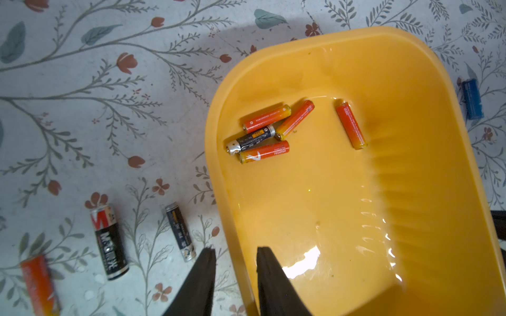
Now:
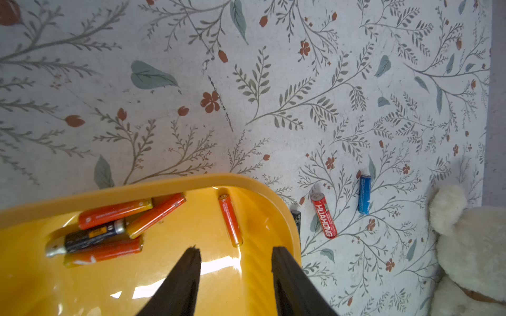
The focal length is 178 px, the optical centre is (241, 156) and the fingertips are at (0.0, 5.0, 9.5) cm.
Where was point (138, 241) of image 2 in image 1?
[288, 140]
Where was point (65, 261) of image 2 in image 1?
[241, 157]
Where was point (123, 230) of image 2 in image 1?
[275, 132]
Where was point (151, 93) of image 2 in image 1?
[270, 31]
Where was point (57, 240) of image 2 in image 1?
[232, 142]
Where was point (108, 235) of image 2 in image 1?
[265, 136]
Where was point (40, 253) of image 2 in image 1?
[222, 153]
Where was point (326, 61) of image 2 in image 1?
out of view
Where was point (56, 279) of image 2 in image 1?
[235, 174]
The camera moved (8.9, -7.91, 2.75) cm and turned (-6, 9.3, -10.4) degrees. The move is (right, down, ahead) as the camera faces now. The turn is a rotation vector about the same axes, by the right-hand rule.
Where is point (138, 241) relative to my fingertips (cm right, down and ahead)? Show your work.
Same point in image 1: (288, 140)
Lens distortion: small
Corrected for the turn = (288, 140) rotated by (6, -9.3, 10.4) degrees = (262, 128)
Disparity in x = 262 - 138 = 124 px
Pixels from centre = 262 - 241 = 21 px
Depth = (focal length · move right - pixels from centre · move ahead) / disparity = (178 · 8.9 - 21 · 2.75) / 124 = (1584.2 - 57.75) / 124 = 1526.45 / 124 = 12.3 cm
Right of the camera ≈ -7.1 cm
Down from the camera ≈ 5.5 cm
From the fingertips = (right, down, depth) - fingertips = (-7.1, 5.5, 12.3) - (0.0, 5.0, 9.5) = (-7.1, 0.5, 2.8) cm
Is that point where the fingertips would close? no
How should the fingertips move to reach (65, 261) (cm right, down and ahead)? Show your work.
Same point in image 1: (241, 157)
Lens distortion: small
Corrected for the turn = (241, 157) rotated by (6, -9.3, 10.4) degrees = (213, 136)
Disparity in x = 213 - 65 = 148 px
Pixels from centre = 213 - 241 = -28 px
Depth = (focal length · move right - pixels from centre · move ahead) / disparity = (178 · 8.9 - (-28) · 2.75) / 148 = (1584.2 - (-77)) / 148 = 1661.2 / 148 = 11.2 cm
Right of the camera ≈ -11.1 cm
Down from the camera ≈ 6.3 cm
From the fingertips = (right, down, depth) - fingertips = (-11.1, 6.3, 11.2) - (0.0, 5.0, 9.5) = (-11.1, 1.3, 1.7) cm
Is that point where the fingertips would close? no
